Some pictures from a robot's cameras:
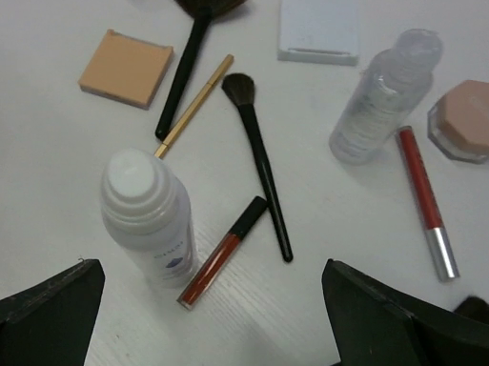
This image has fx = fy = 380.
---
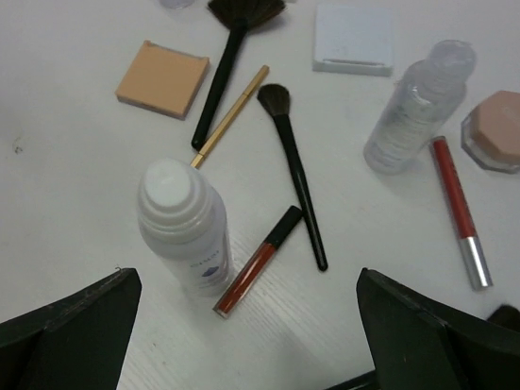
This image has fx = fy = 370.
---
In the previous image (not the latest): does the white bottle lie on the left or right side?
right
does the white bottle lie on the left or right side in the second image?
right
